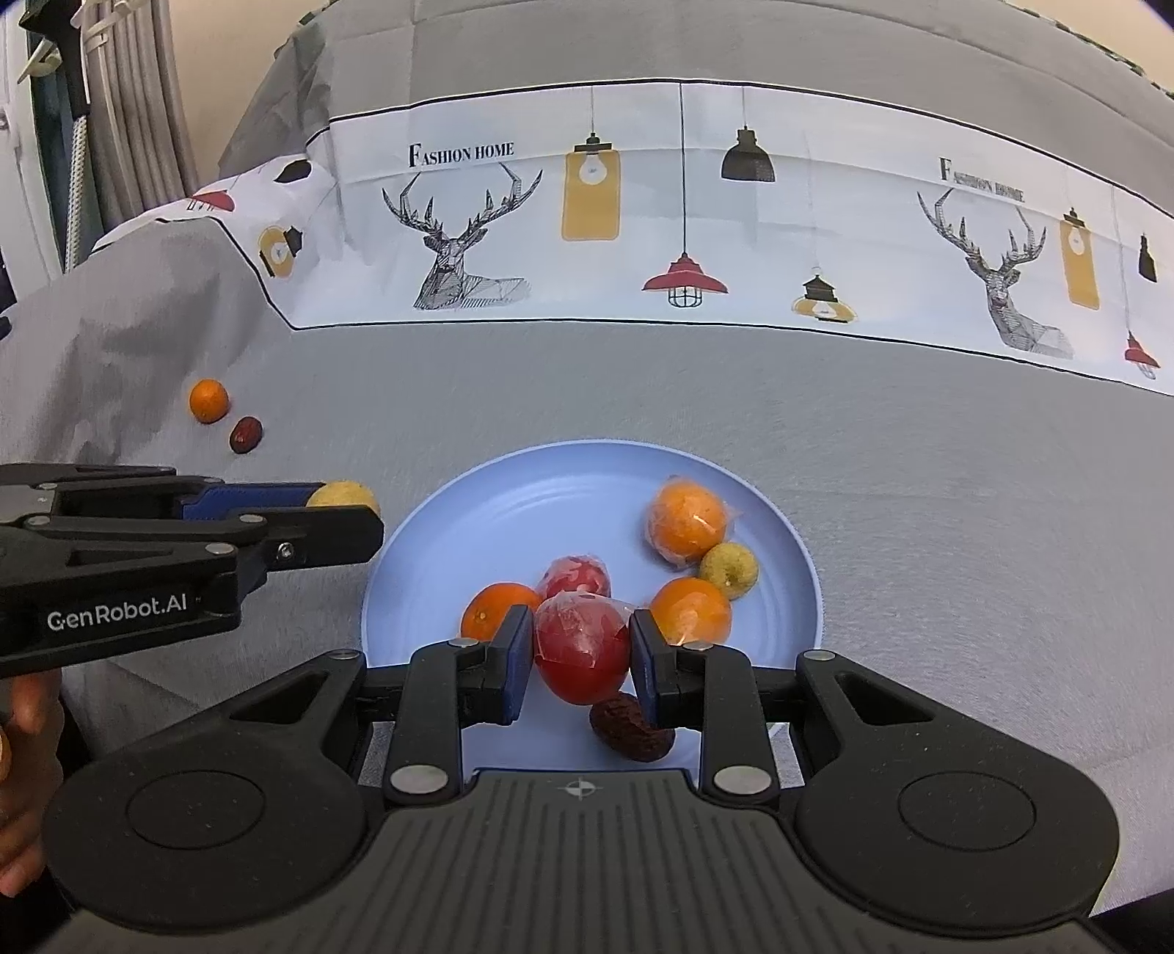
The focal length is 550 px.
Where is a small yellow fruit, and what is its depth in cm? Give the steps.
Pixel: (731, 568)
Edge pixels: (709, 551), (753, 585)
Apparent size = √((753 − 709)² + (585 − 551)²) = 56 px
Actual size ≈ 2.6 cm
Depth = focal length × actual size ÷ apparent size = 550 × 2.6 ÷ 56 = 25.5 cm
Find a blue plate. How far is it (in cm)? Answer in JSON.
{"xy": [519, 511], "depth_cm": 29.8}
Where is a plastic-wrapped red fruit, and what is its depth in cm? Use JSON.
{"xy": [580, 630], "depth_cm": 13.0}
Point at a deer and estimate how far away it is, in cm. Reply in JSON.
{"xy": [450, 286], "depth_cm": 54.6}
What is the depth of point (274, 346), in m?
0.496
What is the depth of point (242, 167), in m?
0.633
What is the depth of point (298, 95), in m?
0.577
